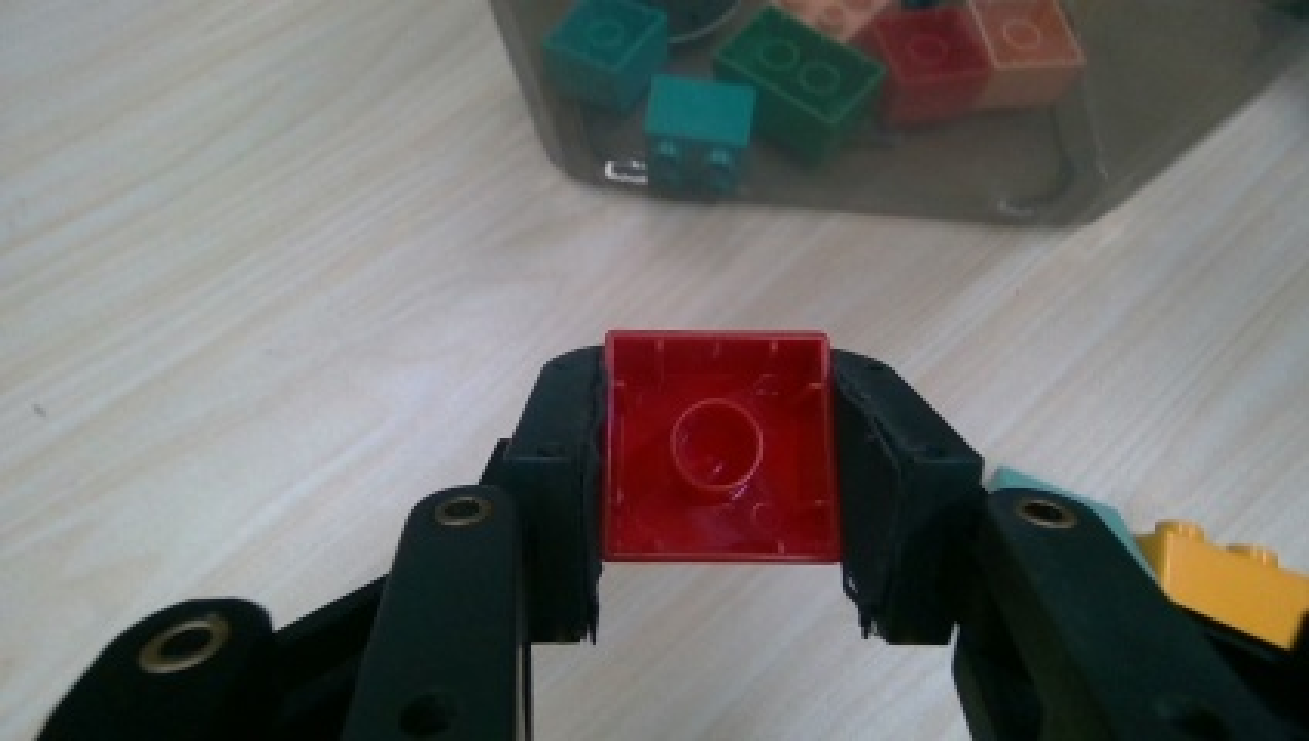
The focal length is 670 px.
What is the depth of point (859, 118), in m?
0.185
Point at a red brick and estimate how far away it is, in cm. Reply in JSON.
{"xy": [717, 449], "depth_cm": 10.4}
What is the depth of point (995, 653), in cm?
6.9
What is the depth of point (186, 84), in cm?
25.6
